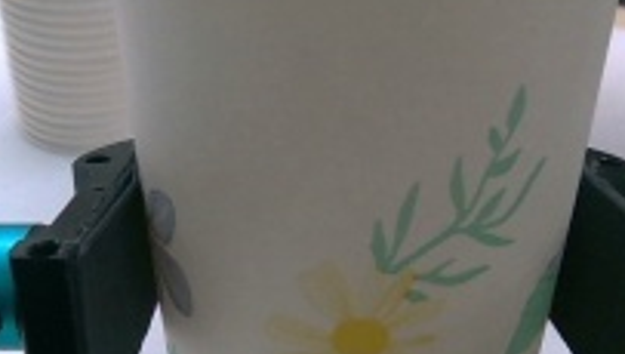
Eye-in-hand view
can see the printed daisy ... yes
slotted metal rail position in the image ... not in this picture
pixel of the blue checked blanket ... not in the image
